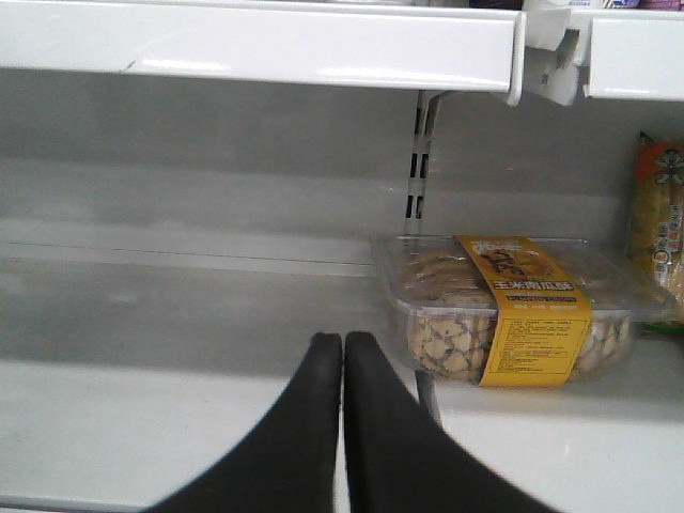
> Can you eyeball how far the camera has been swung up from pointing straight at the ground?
64 deg.
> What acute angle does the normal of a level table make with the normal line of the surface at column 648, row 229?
77 deg.
